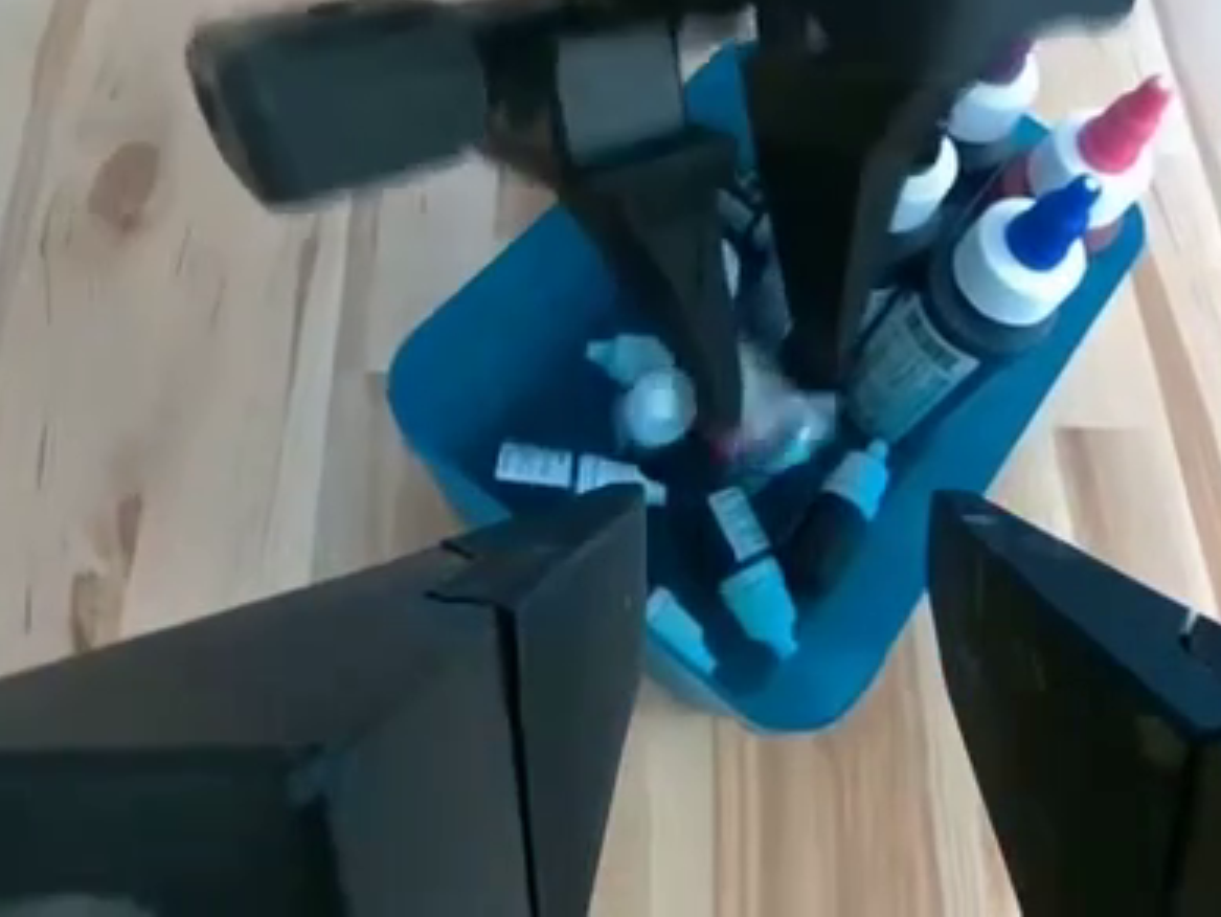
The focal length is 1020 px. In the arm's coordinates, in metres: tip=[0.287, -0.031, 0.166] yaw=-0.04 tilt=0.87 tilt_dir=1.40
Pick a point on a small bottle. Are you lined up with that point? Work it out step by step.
Small bottle: pixel (842, 513)
Spot straight below the gripper: (637, 747)
Gap right in the image ≈ 0.053 m
Gap up in the image ≈ 0.059 m
Image right, in the arm's axes = (cos(yaw), sin(yaw)) = (cos(-0.04), sin(-0.04)) = (0.999, -0.040)
Image up, in the arm's axes = (-sin(yaw), cos(yaw)) = (0.040, 0.999)
Move = gap right · image right + gap up · image up = 0.053 · (0.999, -0.040) + 0.059 · (0.040, 0.999) = (0.055, 0.057) m
Target = tip + move = (0.287, -0.031) + (0.055, 0.057) = (0.342, 0.026) m
Length of the move = √(0.055² + 0.057²) = 0.079 m
Lined up (within 0.02 m)? 0.079 ≥ 0.02, so no
